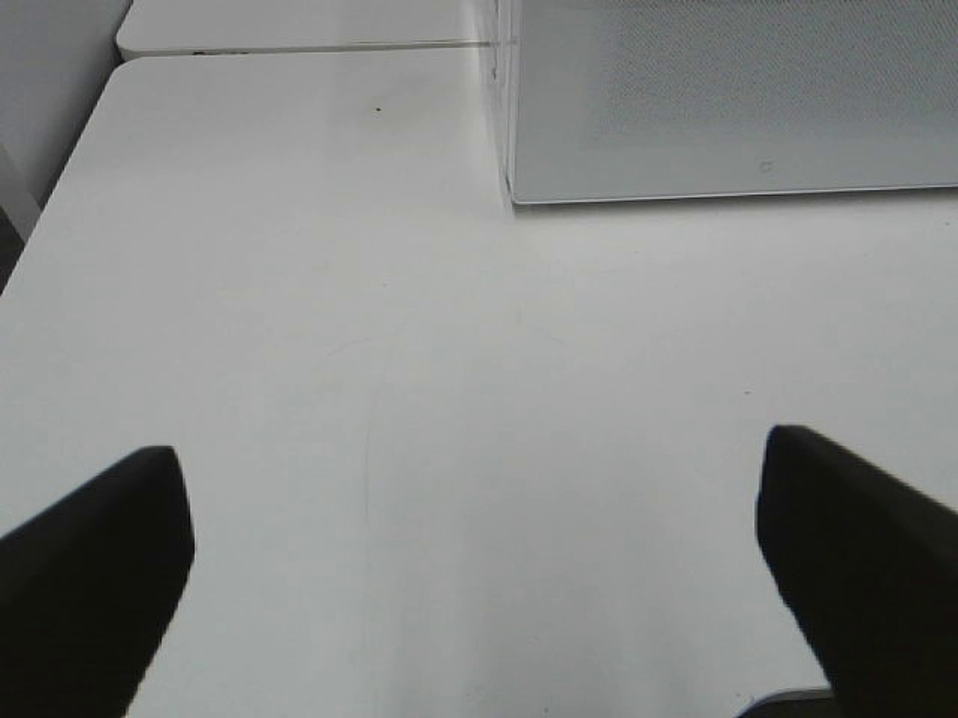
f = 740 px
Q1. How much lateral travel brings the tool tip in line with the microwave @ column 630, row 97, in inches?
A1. Right: 4.2 in

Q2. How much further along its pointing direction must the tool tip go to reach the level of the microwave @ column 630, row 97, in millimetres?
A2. 404 mm

